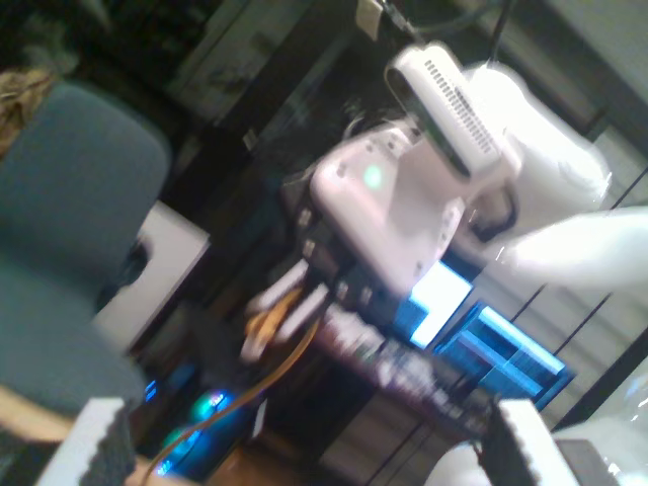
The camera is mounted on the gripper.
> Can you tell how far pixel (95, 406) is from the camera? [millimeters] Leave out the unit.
120
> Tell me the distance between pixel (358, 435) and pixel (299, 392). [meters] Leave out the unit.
0.304
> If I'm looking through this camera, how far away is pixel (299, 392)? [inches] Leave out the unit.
99.9
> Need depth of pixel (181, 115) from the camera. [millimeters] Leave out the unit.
2605
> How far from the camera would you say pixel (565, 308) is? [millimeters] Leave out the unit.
3134
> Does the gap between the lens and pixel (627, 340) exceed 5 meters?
no
